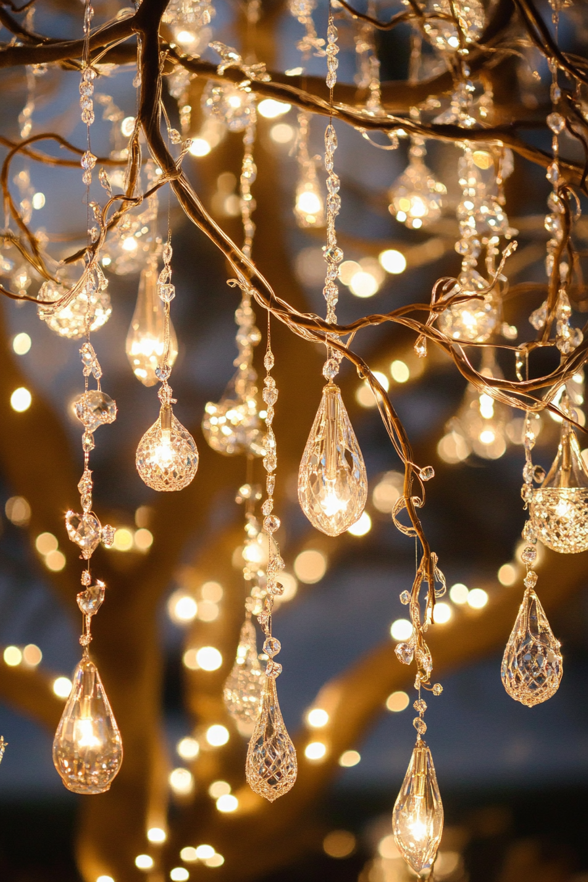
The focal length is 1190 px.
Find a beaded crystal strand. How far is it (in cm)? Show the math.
Location: (270, 722)
Endpoints: (270, 340), (270, 799)
Apparent span = 799 − 340 = 459 px
Physical span ≈ 37.1 cm
Depth = focal length × physical span / apparent span = 1190 × 37.1 / 459 = 96.2 cm
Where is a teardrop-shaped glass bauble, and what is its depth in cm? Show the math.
Location: (331, 469)
Endpoints: (331, 382), (333, 535)
Apparent span = √((333 − 331)² + (535 − 382)²) = 153 px
Physical span ≈ 11.6 cm
Depth = focal length × physical span / apparent span = 1190 × 11.6 / 153 = 90.2 cm
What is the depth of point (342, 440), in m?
0.912
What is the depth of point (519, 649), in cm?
100.3
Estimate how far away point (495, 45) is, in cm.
116.1
